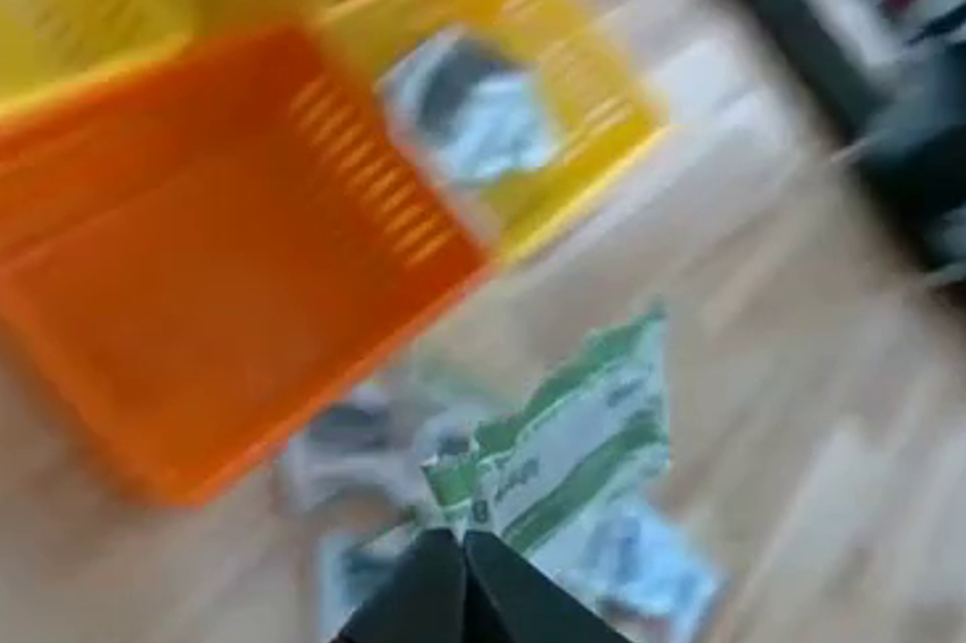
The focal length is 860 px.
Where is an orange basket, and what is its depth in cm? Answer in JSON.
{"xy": [218, 247], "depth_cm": 31.1}
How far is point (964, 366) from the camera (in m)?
0.59
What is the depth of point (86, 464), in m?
0.27
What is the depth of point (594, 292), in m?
0.42
